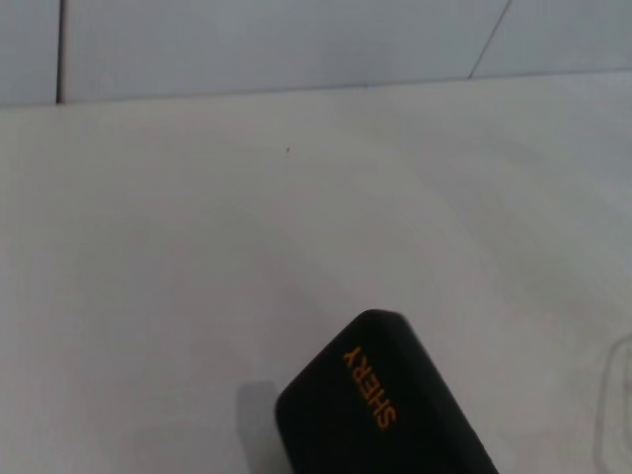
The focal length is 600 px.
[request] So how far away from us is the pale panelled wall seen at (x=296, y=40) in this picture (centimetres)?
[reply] 45.9
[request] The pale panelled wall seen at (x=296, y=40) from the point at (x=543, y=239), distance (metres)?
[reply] 0.239
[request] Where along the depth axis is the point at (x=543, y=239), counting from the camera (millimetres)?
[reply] 456
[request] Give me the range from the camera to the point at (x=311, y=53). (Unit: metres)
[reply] 0.477
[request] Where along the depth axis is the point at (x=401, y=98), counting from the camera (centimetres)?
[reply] 54.7
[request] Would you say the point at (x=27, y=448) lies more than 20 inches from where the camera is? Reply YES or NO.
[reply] NO
